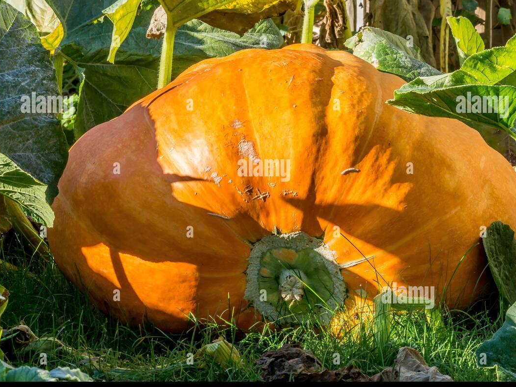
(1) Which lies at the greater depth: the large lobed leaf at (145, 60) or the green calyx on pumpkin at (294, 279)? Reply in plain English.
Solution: Looking at the large lobed leaf at (145, 60) and the green calyx on pumpkin at (294, 279), the one further back is the large lobed leaf.
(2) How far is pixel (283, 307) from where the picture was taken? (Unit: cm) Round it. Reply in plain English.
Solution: The photo places pixel (283, 307) at a depth of 162 cm.
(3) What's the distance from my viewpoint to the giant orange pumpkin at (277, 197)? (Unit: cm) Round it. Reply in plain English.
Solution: In camera coordinates, the giant orange pumpkin at (277, 197) has a depth of 157 cm.
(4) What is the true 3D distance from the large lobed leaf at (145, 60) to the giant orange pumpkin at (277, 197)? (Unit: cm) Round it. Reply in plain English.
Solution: distance from the large lobed leaf at (145, 60) to the giant orange pumpkin at (277, 197) is roughly 56 cm
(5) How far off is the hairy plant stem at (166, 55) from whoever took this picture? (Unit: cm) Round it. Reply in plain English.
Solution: The hairy plant stem at (166, 55) has a depth from the camera of 183 cm.
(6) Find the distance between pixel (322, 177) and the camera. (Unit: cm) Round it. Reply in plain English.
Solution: From the viewpoint of this photo, pixel (322, 177) is 158 cm away.
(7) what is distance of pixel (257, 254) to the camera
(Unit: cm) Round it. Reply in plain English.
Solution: The depth of pixel (257, 254) is 161 cm.
